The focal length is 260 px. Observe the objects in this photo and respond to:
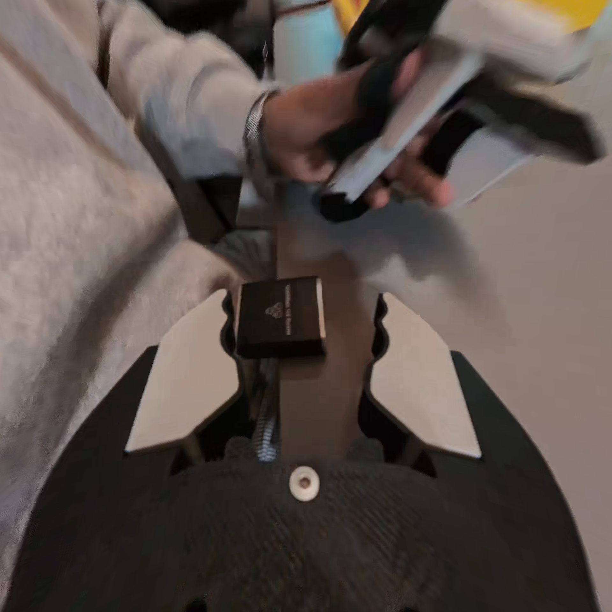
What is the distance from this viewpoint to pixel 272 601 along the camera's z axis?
0.04 meters

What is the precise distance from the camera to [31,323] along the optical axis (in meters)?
0.12

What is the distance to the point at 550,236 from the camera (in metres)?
0.19

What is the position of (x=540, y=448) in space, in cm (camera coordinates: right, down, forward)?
(12.2, 7.4, 13.3)

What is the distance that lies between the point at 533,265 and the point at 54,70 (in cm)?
32.7

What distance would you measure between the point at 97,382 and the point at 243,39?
3.542 ft

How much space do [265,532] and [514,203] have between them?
10.61 inches

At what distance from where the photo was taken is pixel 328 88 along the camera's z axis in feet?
0.50

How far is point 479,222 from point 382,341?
173mm

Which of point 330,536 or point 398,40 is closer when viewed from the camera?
point 330,536

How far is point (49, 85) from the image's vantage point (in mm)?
150

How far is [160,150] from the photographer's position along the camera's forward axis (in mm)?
255

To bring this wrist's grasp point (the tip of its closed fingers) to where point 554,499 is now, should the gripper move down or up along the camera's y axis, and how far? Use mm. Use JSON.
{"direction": "down", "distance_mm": 47}

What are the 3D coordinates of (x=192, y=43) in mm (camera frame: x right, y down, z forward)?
(-96, -220, 215)

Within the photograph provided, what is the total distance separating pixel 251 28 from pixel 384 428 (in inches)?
43.91

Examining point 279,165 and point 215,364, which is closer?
point 215,364

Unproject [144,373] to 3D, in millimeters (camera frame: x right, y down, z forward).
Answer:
(-49, 21, 79)

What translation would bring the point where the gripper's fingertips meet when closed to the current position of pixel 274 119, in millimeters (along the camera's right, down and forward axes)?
(-22, -128, 41)

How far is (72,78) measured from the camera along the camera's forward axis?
157 mm

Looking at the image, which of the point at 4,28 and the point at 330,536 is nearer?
the point at 330,536

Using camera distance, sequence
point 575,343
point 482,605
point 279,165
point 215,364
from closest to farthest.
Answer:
point 482,605, point 215,364, point 575,343, point 279,165

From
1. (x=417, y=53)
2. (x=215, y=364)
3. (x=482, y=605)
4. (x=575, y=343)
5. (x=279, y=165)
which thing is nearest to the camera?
(x=482, y=605)

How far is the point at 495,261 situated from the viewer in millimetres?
186

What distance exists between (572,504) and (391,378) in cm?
13.1

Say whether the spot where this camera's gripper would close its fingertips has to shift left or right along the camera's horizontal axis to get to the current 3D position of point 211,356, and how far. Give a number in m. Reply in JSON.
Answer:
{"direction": "left", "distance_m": 0.031}

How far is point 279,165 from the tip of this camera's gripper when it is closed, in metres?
0.13

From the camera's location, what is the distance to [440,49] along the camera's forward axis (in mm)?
111
